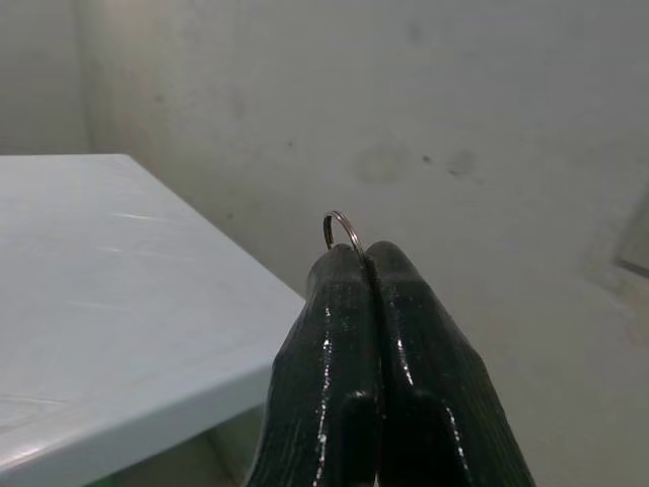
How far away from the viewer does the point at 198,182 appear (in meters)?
0.89

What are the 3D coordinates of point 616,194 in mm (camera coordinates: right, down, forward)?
(218, -34, 305)

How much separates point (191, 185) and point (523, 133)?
0.73m

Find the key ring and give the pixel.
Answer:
[341,228]

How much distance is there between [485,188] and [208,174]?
2.028ft

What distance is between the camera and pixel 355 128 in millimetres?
504

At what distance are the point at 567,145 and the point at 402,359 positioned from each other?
334mm

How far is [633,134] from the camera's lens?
292mm

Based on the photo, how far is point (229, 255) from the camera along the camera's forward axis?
512 millimetres

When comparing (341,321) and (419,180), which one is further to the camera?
(419,180)

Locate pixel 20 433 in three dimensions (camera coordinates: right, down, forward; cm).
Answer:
(-18.5, 11.8, 25.4)

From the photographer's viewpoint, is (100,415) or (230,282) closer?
(100,415)

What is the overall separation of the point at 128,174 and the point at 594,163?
0.78m

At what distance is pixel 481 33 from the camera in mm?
366

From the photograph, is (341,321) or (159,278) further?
(159,278)

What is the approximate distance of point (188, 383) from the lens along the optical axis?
30.8cm

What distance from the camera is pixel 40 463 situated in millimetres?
244

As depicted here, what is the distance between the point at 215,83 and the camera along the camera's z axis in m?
0.80
